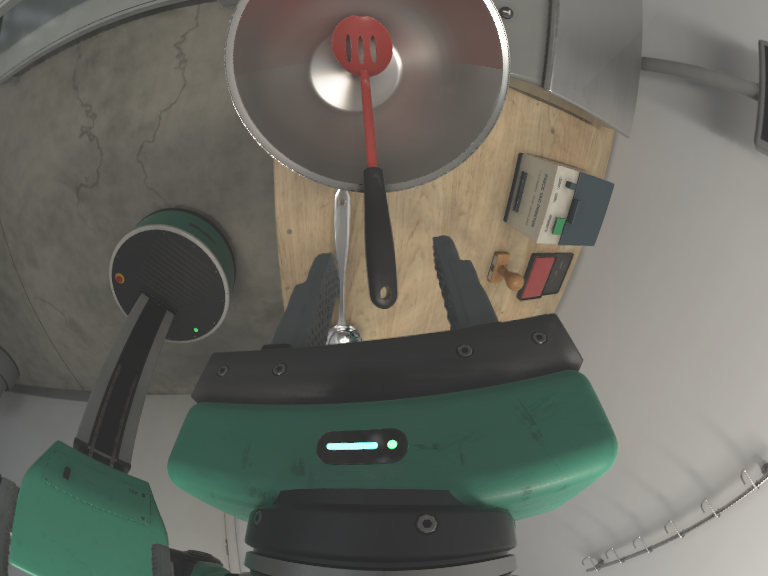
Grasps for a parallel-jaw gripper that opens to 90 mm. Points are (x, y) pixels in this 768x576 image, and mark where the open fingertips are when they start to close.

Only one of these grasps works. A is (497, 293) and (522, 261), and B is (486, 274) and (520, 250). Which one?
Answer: A

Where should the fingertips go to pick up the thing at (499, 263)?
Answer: [[492, 288], [524, 264]]

